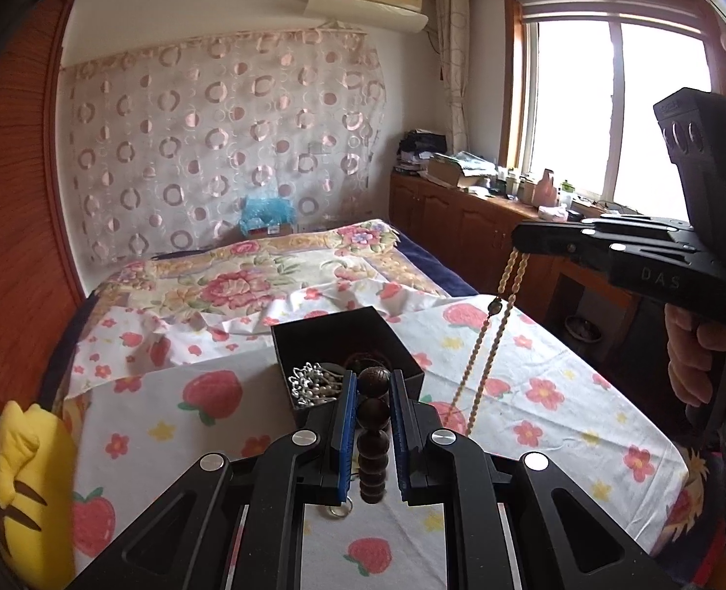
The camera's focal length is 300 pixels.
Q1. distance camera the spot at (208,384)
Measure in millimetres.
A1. Estimated at 319 mm.

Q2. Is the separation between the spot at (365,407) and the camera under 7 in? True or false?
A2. True

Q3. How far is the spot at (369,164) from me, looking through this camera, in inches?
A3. 83.6 in, roughly.

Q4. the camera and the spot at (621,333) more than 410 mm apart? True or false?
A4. True

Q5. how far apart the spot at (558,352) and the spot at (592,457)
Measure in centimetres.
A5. My estimate is 19.0 cm.

